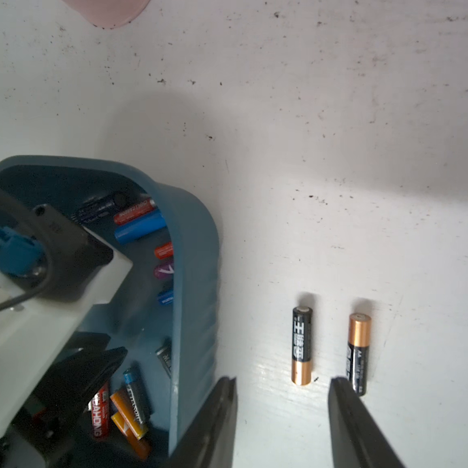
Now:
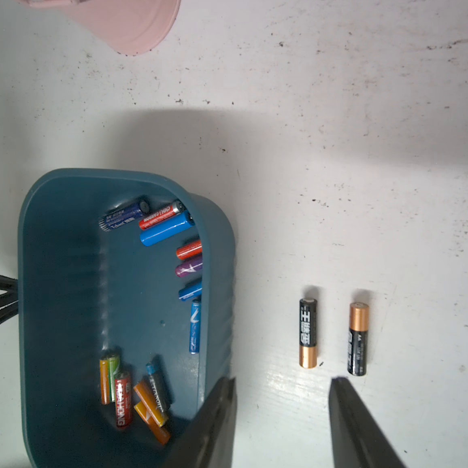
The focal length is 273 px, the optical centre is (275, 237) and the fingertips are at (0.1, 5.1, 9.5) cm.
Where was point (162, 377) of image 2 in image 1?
[141, 386]
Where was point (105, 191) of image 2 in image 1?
[75, 182]
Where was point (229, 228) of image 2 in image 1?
[212, 226]
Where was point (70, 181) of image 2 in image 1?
[32, 170]
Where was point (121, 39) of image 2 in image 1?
[96, 9]
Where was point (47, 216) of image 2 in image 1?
[8, 207]
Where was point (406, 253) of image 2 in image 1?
[415, 259]
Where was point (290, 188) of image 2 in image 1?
[284, 182]
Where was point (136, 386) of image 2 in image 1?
[113, 395]
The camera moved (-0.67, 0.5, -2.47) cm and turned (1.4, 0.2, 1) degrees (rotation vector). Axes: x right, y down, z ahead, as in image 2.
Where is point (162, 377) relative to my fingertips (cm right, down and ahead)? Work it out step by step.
In image 1: (141, 386)
Lens distortion: small
Corrected for the turn = (141, 386) rotated by (-1.4, -0.2, -1) degrees = (141, 397)
Parallax in x = 141 - 162 = -21 px
Pixels from centre = 141 - 275 = -134 px
Depth = (focal length · move right - pixels from centre · move ahead) / parallax = (273 · (-0.67) - (-134) · (-2.47)) / (-21) = (-182.91 - 330.98) / (-21) = -513.89 / (-21) = 24.5 cm
Right of the camera ≈ -10.2 cm
Down from the camera ≈ 11.7 cm
Offset = (right, down, depth) - fingertips = (-10.2, 11.7, 24.5) - (0.1, 5.1, 9.5) = (-10.3, 6.6, 15.0) cm
Is that point where the fingertips would close? no
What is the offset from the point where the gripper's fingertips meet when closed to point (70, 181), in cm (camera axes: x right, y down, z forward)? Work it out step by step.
In image 1: (32, 170)
Lens distortion: small
Corrected for the turn = (32, 170) rotated by (-1.4, -0.2, -1) degrees = (31, 181)
Parallax in x = 31 - 70 = -39 px
Pixels from centre = 31 - 275 = -244 px
Depth = (focal length · move right - pixels from centre · move ahead) / parallax = (273 · (-0.67) - (-244) · (-2.47)) / (-39) = (-182.91 - 602.68) / (-39) = -785.59 / (-39) = 20.1 cm
Right of the camera ≈ -15.2 cm
Down from the camera ≈ -3.9 cm
Offset = (right, down, depth) - fingertips = (-15.2, -3.9, 20.1) - (0.1, 5.1, 9.5) = (-15.3, -9.0, 10.6) cm
Is that point where the fingertips would close? no
